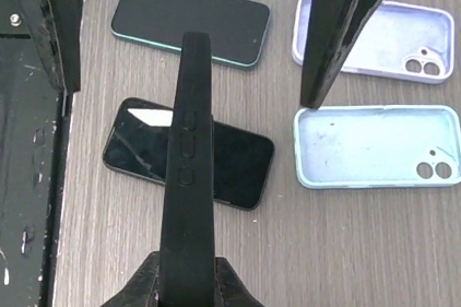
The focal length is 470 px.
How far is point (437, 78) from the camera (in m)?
0.441
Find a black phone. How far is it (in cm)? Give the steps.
Location: (164, 8)
Edges: (118, 3), (263, 38)
Size in the image = sqrt((263 - 118)**2 + (38 - 3)**2) = 149 px
True size ~ 14.5 cm
Depth = focal length * true size / size in the image = 470 * 14.5 / 149 = 45.7 cm
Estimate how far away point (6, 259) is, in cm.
41.2
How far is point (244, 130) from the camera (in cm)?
43.1
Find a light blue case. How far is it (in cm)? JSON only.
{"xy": [366, 146], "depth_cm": 43.2}
